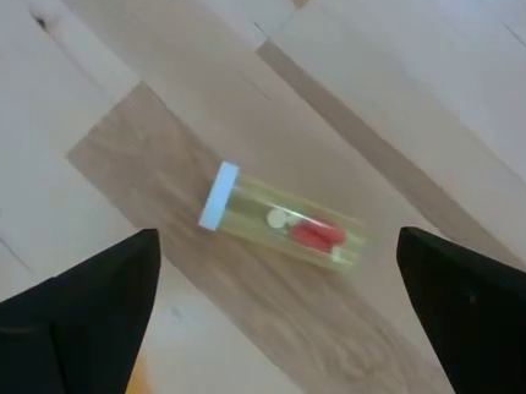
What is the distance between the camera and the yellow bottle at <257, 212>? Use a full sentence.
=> By my estimate, the yellow bottle at <257, 212> is 170mm from the camera.
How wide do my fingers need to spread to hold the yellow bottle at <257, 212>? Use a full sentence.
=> Side to side, the width of the yellow bottle at <257, 212> is about 24mm.
